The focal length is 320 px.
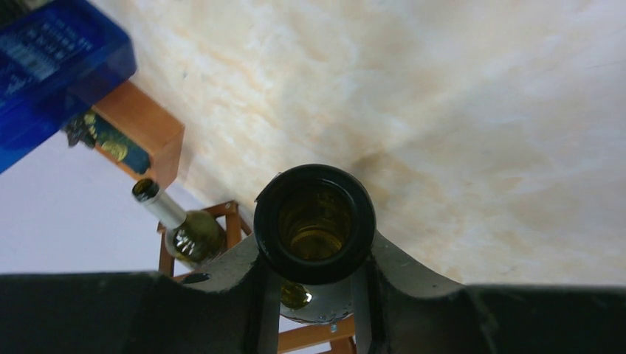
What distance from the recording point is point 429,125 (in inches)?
6.72

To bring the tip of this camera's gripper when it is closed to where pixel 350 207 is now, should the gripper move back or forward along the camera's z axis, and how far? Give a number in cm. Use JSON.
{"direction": "back", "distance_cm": 6.0}

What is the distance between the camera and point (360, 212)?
0.280ft

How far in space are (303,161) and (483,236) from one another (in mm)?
150

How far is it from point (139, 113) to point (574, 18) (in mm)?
370

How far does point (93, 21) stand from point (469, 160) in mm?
307

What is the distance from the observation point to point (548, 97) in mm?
126

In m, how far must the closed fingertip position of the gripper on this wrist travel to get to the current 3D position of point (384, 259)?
0.065

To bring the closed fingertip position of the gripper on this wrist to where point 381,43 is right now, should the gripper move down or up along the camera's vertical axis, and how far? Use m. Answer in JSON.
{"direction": "up", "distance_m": 0.082}

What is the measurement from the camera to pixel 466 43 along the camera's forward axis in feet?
0.417

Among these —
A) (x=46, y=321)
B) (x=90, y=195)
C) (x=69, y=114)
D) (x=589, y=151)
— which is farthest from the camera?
(x=90, y=195)

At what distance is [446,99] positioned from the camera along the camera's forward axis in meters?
0.152

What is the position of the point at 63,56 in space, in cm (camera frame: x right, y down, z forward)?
(-19.7, -9.4, 24.4)

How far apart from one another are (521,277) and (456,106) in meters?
0.159

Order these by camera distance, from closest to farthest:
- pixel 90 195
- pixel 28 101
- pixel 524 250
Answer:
pixel 524 250 → pixel 28 101 → pixel 90 195

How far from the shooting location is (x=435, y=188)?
0.680 feet

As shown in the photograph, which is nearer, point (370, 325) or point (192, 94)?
point (370, 325)

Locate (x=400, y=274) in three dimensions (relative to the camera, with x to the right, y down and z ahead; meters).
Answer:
(0.020, 0.023, 0.076)

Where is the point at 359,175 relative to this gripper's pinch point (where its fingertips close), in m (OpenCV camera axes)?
(0.032, -0.020, 0.098)

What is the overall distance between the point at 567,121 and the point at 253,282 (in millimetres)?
138

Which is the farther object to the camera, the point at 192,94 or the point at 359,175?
the point at 192,94

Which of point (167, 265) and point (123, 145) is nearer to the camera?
point (123, 145)

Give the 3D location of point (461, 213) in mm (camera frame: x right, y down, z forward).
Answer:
(96, 25, 213)

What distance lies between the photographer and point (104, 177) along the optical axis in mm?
562

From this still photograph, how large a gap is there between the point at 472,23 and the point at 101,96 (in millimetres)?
316

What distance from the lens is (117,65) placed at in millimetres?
285

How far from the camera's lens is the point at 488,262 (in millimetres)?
242
